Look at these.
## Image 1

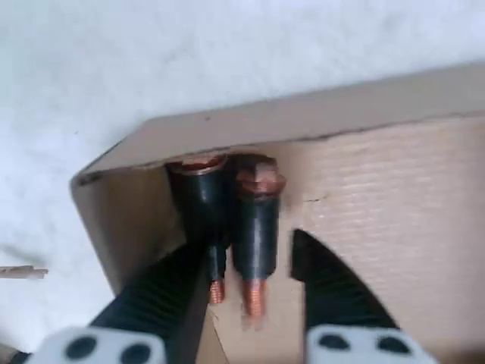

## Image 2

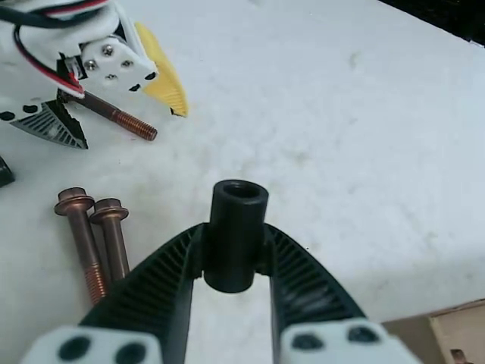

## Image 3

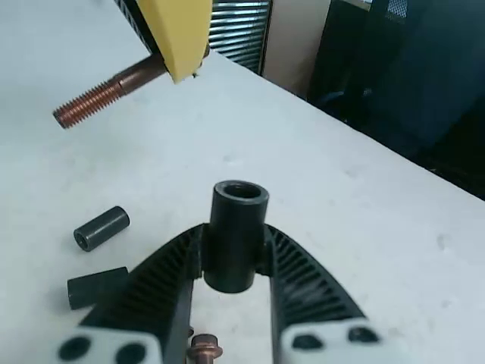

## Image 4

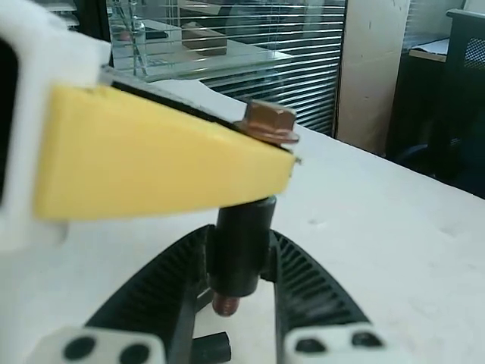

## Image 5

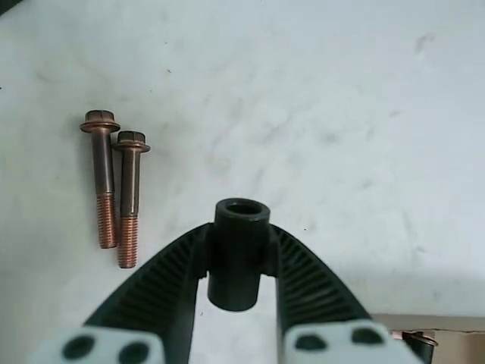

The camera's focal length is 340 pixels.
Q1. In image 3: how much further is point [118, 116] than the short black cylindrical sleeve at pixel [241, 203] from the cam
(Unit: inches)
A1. 9.7 inches

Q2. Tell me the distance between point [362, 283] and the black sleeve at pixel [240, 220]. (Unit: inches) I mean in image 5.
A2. 6.0 inches

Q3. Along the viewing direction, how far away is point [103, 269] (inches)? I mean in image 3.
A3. 8.9 inches

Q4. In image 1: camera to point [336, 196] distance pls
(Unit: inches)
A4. 5.4 inches

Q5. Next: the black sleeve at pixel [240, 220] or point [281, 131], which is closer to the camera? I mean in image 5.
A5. the black sleeve at pixel [240, 220]

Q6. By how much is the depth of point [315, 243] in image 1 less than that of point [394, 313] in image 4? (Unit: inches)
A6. 6.1 inches

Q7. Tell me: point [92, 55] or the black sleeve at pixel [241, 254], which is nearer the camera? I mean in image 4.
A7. point [92, 55]

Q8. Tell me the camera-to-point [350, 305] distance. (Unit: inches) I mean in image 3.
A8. 3.5 inches

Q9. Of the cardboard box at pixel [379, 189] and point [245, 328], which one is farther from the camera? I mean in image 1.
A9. point [245, 328]

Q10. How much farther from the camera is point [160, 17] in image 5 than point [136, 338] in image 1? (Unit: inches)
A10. 6.1 inches

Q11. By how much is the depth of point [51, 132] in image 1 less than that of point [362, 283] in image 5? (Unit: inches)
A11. 4.1 inches

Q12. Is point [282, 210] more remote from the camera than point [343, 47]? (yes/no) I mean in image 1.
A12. yes

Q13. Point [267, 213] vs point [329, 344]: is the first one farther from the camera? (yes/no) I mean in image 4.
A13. yes

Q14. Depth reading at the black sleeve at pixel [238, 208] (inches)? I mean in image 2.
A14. 4.7 inches

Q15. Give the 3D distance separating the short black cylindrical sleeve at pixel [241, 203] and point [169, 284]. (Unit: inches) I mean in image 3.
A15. 1.4 inches

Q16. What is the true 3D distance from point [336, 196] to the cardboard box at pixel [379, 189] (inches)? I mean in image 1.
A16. 0.7 inches

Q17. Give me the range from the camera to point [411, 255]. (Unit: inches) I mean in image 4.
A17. 13.3 inches

